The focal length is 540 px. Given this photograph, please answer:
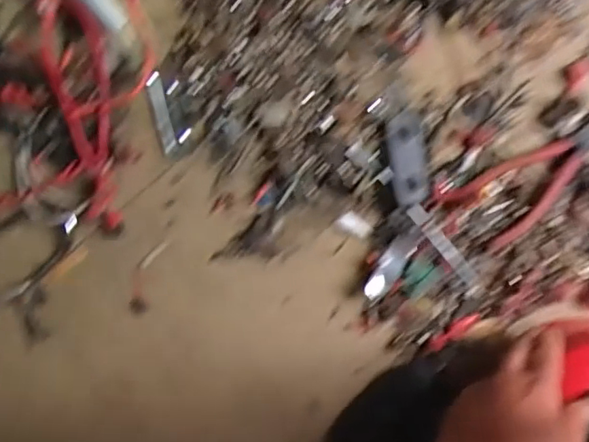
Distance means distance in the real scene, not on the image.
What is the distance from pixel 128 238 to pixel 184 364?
0.132 meters

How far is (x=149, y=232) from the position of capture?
503 mm

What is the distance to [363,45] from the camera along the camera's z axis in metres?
0.491

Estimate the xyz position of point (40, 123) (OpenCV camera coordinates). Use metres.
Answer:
(-0.237, -0.091, 0.497)

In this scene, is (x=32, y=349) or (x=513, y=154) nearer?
(x=513, y=154)

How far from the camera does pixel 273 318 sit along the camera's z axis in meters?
0.503

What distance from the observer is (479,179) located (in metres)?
0.483

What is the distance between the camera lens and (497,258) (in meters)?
0.488

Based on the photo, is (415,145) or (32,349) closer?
(415,145)

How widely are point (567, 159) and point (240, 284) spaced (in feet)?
1.003

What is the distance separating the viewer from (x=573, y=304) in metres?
0.482

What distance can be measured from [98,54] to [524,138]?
0.387 m

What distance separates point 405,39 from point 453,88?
6.1 centimetres

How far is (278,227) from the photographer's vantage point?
498mm

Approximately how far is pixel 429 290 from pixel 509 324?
0.075 meters

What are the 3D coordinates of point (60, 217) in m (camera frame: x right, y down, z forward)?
(-0.220, -0.003, 0.502)

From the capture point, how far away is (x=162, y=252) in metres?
0.506

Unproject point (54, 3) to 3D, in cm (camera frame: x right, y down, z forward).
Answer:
(-22.2, -20.0, 49.2)

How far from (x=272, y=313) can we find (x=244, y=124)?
0.175m

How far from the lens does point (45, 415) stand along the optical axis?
53.7 cm
